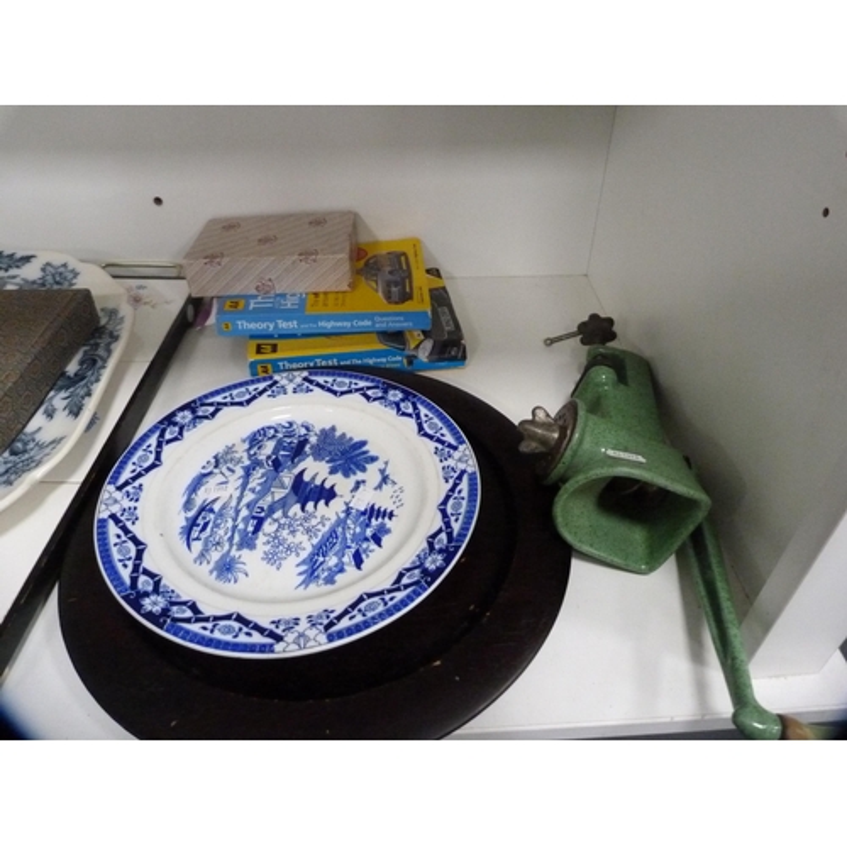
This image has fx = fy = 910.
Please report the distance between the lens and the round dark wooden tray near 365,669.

Around 561mm.

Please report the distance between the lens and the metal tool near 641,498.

Around 636mm.

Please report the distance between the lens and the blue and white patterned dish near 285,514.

Around 660mm.

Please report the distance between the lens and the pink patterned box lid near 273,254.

Around 796mm.

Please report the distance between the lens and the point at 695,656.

Around 584mm.

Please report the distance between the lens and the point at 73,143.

Around 846mm.

